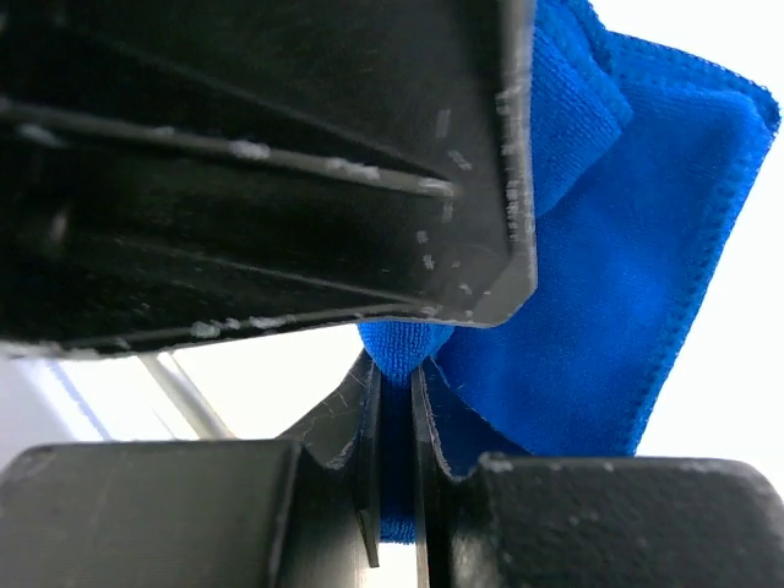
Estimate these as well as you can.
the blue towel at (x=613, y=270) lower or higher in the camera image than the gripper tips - Higher.
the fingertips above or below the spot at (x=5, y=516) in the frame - Above.
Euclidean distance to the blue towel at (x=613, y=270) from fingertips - 73 millimetres.
